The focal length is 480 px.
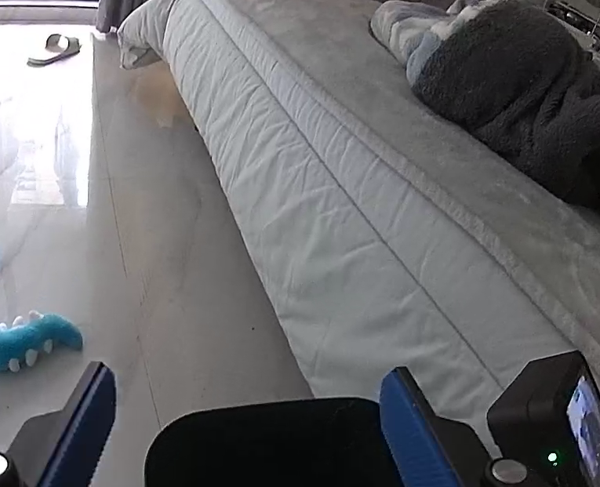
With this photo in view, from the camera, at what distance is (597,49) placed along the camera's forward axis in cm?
186.4

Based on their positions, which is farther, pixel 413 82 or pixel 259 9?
pixel 259 9

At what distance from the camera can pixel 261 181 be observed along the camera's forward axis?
594 millimetres

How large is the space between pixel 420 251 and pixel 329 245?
0.107 metres

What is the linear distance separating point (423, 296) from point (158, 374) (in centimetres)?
43.4

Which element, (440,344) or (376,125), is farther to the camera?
(376,125)

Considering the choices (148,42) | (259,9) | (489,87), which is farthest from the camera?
(148,42)

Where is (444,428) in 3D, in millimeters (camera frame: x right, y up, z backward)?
(30, -37, -91)

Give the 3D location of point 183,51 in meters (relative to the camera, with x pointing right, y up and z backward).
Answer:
(-0.236, 0.402, -0.929)

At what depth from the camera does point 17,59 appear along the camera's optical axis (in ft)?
4.237

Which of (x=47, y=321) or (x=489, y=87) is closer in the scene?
(x=489, y=87)

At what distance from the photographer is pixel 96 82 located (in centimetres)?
131.3

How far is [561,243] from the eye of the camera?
0.356 metres

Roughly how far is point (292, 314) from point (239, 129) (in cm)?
28.8

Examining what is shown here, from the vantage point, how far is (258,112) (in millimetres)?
628

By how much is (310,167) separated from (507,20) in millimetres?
271

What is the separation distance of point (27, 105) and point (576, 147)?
4.072 feet

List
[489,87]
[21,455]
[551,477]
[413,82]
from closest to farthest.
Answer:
[21,455] < [551,477] < [489,87] < [413,82]

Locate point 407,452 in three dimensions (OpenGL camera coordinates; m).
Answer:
(0.024, -0.046, -0.097)

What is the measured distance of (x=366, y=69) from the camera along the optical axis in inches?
22.32

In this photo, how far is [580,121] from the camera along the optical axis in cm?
41.2

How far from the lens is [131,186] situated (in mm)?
977

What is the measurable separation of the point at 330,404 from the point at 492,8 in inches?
16.66
